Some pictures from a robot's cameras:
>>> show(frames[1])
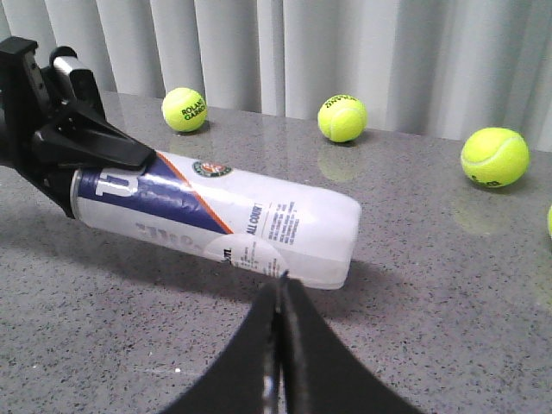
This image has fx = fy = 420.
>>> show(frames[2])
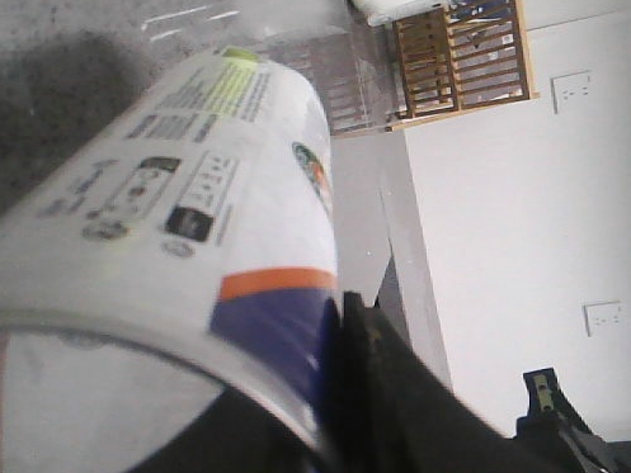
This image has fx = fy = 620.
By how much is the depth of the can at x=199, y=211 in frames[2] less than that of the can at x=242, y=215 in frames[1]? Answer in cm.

18 cm

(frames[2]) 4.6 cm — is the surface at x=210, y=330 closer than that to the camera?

no

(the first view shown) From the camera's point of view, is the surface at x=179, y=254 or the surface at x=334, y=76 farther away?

the surface at x=334, y=76

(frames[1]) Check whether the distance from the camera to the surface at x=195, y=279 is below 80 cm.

yes

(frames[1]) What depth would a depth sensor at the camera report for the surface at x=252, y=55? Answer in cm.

72 cm

